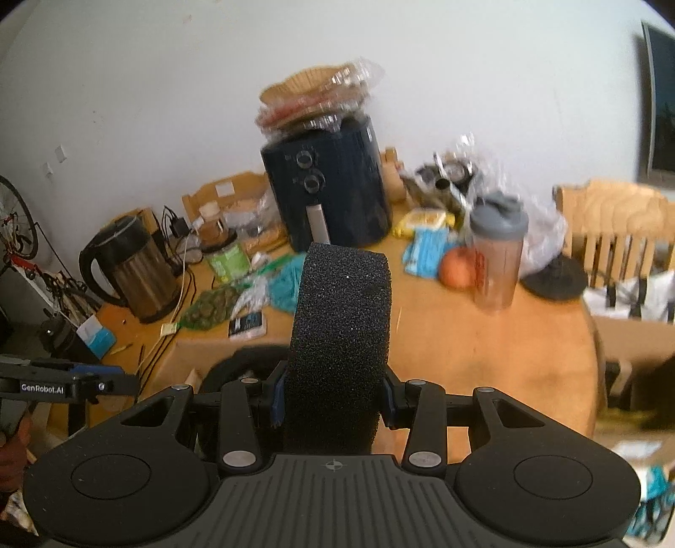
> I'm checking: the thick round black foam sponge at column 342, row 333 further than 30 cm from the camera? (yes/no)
No.
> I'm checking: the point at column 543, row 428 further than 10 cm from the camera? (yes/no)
No.
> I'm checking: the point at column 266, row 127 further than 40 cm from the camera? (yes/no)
Yes.
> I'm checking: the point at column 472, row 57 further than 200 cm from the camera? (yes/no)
No.
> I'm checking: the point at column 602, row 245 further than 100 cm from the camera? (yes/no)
No.
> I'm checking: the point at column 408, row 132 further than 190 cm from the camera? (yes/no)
No.
